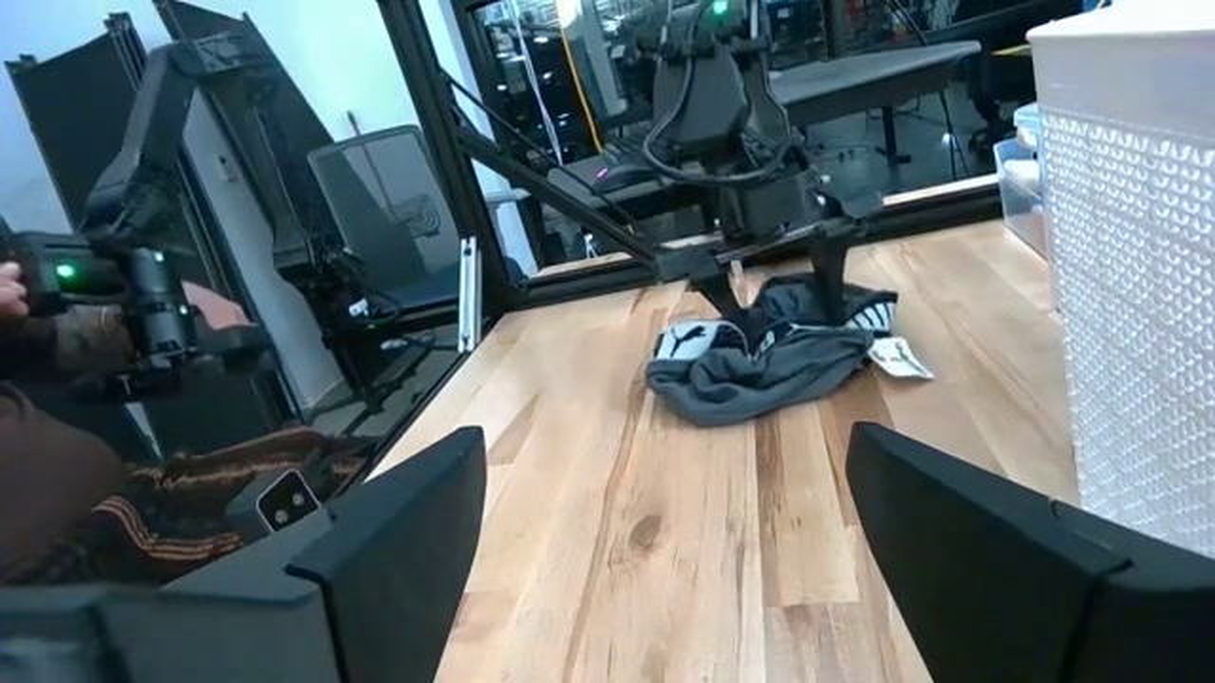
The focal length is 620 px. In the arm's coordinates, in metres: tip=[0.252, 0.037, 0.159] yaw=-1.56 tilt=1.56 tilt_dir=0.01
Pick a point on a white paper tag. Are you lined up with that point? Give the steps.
White paper tag: at (893, 353)
Spot straight below the gripper: below the image
Offset right in the image ≈ 0.161 m
Offset up in the image ≈ 0.330 m
Image right, in the arm's axes = (cos(yaw), sin(yaw)) = (cos(-1.56), sin(-1.56)) = (0.011, -1.000)
Image up, in the arm's axes = (-sin(yaw), cos(yaw)) = (1.000, 0.011)
Move = offset right × image right + offset up × image up = 0.161 × (0.011, -1.000) + 0.330 × (1.000, 0.011) = (0.332, -0.157) m
Target = tip + move = (0.252, 0.037) + (0.332, -0.157) = (0.584, -0.120) m
Distance to move = √(0.332² + (-0.157)²) = 0.367 m
Lined up (within 0.02 m)? 0.367 ≥ 0.02, so no
